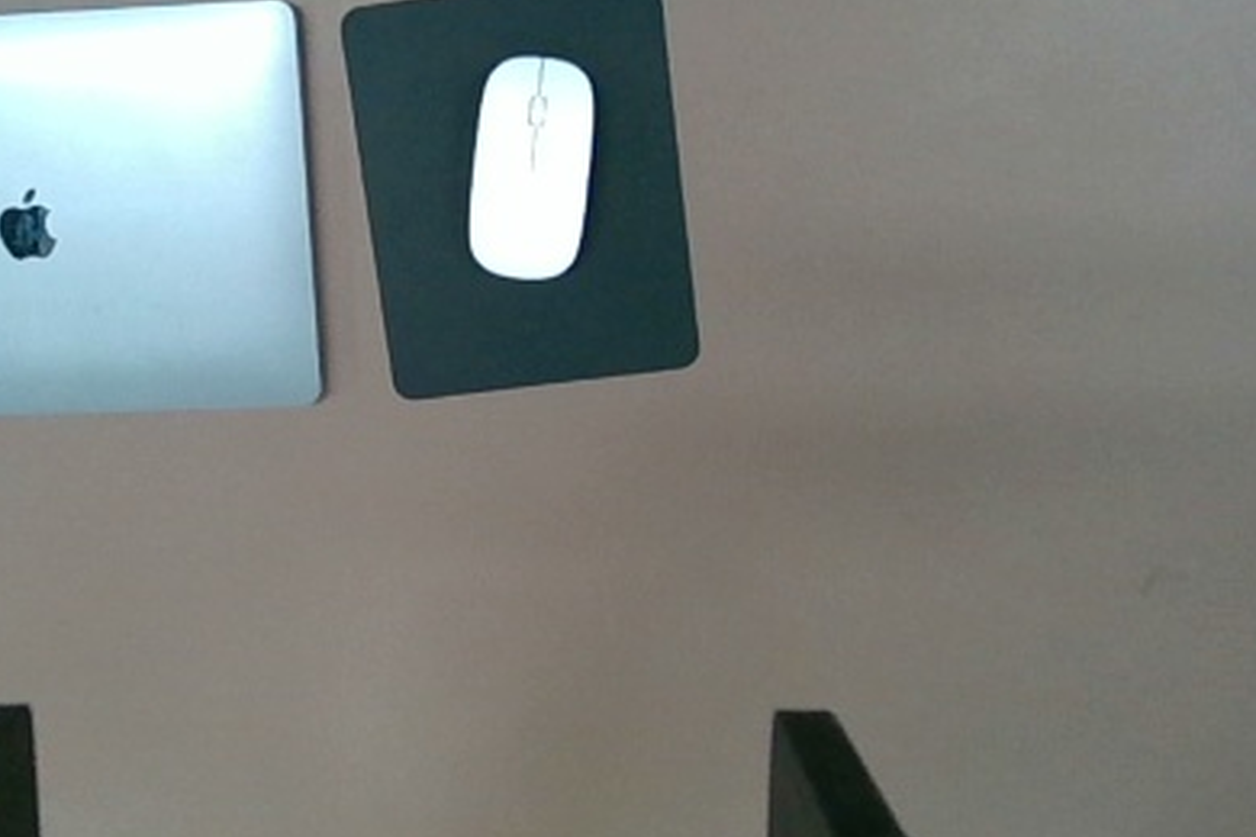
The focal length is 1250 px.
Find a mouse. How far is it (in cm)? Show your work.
Location: (536, 162)
Endpoints: (522, 277), (543, 56)
Apparent size = √((543 - 522)² + (277 - 56)²) = 222 px
Physical size ≈ 11.2 cm
Distance = focal length · physical size / apparent size = 1250 · 11.2 / 222 = 63.1 cm
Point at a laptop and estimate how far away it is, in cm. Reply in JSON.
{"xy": [24, 207], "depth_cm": 65.6}
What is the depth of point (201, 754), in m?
0.714
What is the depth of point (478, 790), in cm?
71.1
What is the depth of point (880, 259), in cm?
65.0
